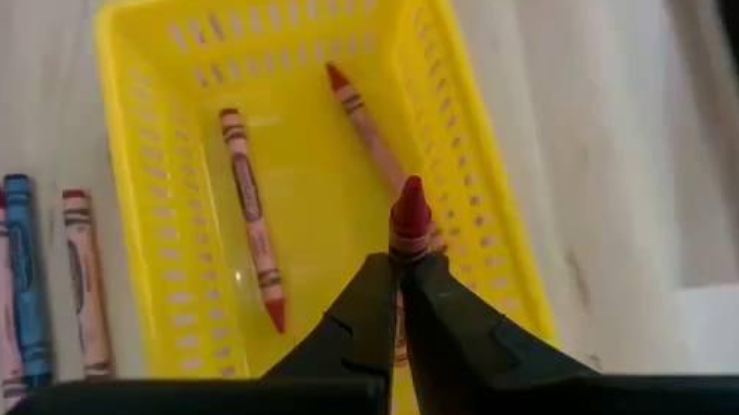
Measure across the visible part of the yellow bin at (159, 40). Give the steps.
Actual size ≈ 11.3 cm
Edge pixels: (121, 206), (493, 138)
Size in pixels = √((493 − 121)² + (206 − 138)²) = 378 px
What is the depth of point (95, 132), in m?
0.20
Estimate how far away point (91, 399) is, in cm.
3.4
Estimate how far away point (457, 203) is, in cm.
17.4
